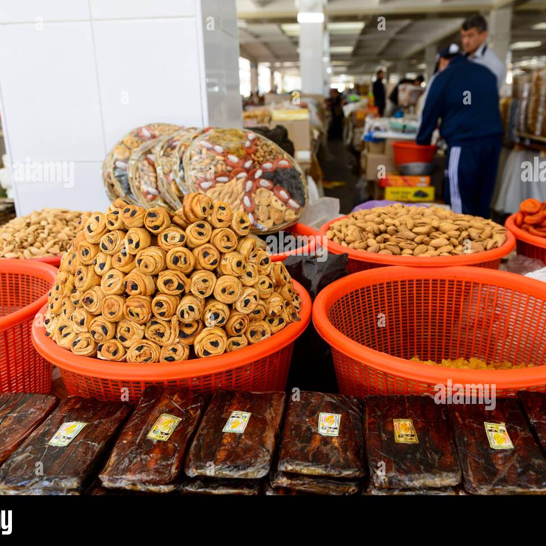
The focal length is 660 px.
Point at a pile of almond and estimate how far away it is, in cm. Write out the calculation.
Position in the image: (415, 231)
Edge pixels: (328, 230), (506, 234)
Size in the image = √((506 − 328)² + (234 − 230)²) = 178 px
True size ≈ 36.5 cm
Depth = focal length × true size ÷ size in the image = 660 × 36.5 ÷ 178 = 135.3 cm
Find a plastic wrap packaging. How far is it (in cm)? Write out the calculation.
Position in the image: (62, 449)
Edge pixels: (1, 494), (126, 403)
Size in the image = √((126 − 1)² + (494 − 403)²) = 155 px
True size ≈ 18.6 cm
Depth = focal length × true size ÷ size in the image = 660 × 18.6 ÷ 155 = 79.2 cm
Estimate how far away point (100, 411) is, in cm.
86.0
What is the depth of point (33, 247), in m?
1.327
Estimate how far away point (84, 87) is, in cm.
170.4
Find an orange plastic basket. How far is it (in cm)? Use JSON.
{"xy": [455, 331], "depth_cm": 123.0}
